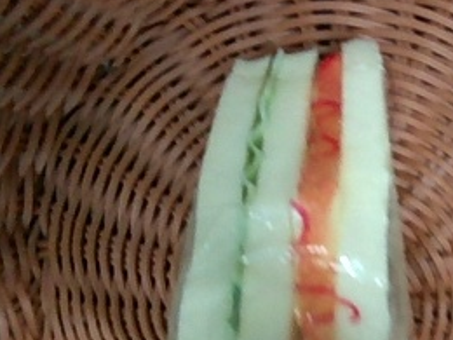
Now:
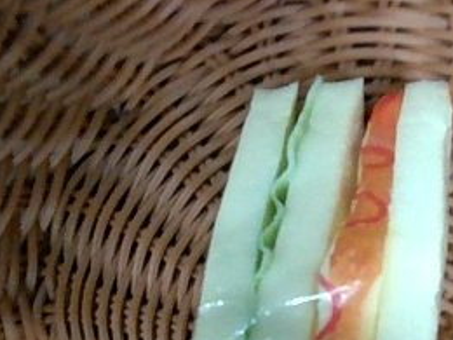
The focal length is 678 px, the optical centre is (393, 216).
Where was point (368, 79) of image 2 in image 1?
[325, 42]
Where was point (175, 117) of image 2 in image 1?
[157, 73]
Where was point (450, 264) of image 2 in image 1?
[397, 202]
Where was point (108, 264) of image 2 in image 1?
[97, 203]
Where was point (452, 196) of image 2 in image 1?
[398, 145]
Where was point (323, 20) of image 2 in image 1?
out of view
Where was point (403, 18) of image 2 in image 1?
out of view
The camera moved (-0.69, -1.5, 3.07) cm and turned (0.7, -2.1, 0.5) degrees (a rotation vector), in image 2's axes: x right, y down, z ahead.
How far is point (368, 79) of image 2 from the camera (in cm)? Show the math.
Match in image 1: (325, 42)
Lens distortion: small
Without the rotation = (325, 42) rotated by (-0.7, 2.1, -0.5) degrees = (349, 52)
Disparity in y = 52 - 79 = -27 px
Pixels from centre = 52 - 216 = -164 px
Depth = (focal length · move down - pixels from centre · move ahead) / disparity = (678 · (-1.5) - (-164) · 3.07) / (-27) = (-1017 - (-503.48)) / (-27) = -513.52 / (-27) = 19.0 cm
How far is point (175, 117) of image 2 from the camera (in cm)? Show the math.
Match in image 1: (157, 73)
Lens distortion: small
Without the rotation = (157, 73) rotated by (-0.7, 2.1, -0.5) degrees = (184, 85)
Disparity in y = 85 - 117 = -32 px
Pixels from centre = 85 - 216 = -131 px
Depth = (focal length · move down - pixels from centre · move ahead) / disparity = (678 · (-1.5) - (-131) · 3.07) / (-32) = (-1017 - (-402.17)) / (-32) = -614.83 / (-32) = 19.2 cm
